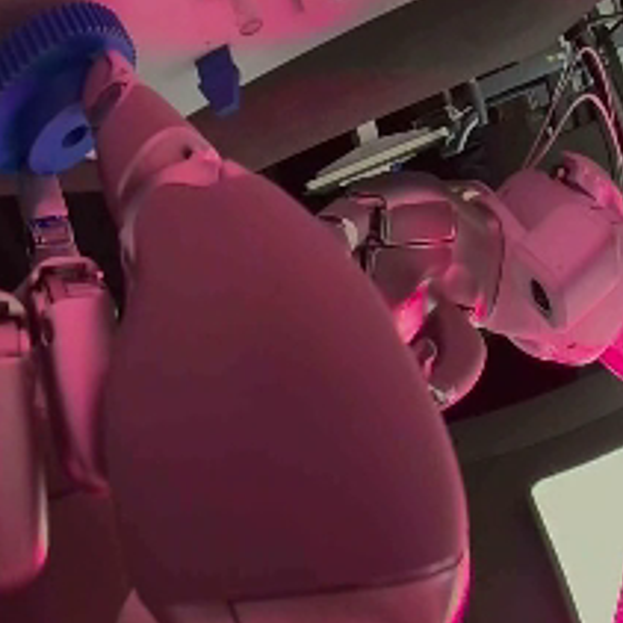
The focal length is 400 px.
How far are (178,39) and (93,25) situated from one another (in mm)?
64

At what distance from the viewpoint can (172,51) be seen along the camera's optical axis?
15.4 cm

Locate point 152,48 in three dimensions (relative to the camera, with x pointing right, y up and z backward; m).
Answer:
(-0.062, 0.091, -0.144)

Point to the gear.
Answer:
(48,93)

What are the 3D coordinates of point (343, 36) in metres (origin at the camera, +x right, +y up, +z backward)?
(0.029, 0.132, -0.228)

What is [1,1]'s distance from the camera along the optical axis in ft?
0.236

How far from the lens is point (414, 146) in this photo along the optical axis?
5.024ft

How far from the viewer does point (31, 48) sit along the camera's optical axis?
0.265 ft

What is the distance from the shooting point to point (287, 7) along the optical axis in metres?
0.162

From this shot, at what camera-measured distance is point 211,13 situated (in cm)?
14.0

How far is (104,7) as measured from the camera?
9.5 cm

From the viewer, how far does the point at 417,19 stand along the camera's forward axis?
0.249 meters
